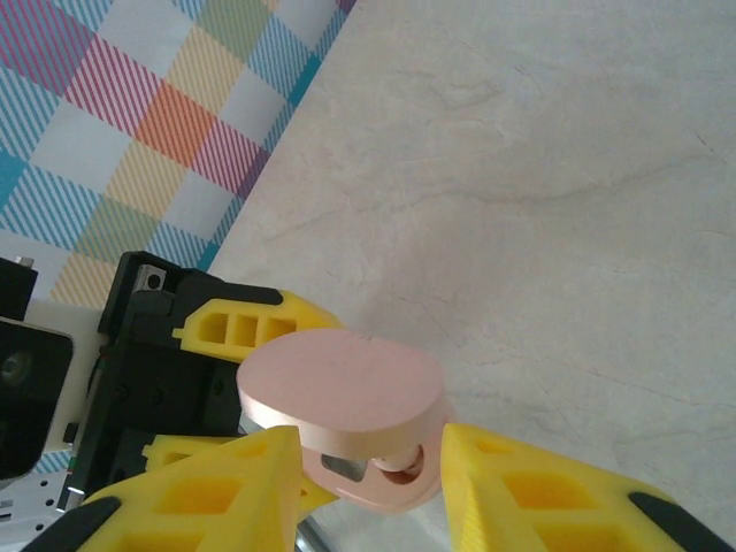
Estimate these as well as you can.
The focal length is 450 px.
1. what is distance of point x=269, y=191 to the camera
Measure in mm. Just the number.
655
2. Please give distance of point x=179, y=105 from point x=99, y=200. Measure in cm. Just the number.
17.1
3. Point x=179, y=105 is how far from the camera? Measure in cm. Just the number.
62.6
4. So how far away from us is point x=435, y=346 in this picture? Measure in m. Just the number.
0.418
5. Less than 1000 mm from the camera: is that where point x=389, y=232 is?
yep
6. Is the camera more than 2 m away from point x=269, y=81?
nope
